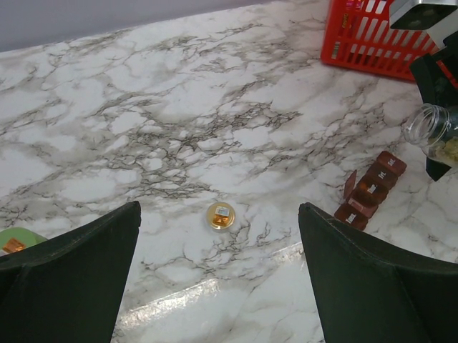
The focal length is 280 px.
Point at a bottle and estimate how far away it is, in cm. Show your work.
Location: (431, 128)
Opposite edges: (430, 104), (430, 158)
Apparent size = 158 - 104 = 54 px
True size ~ 4.8 cm
Distance = focal length * true size / apparent size = 280 * 4.8 / 54 = 24.9 cm
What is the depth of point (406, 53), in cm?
46.3
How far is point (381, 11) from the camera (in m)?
0.414
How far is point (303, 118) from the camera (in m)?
0.471
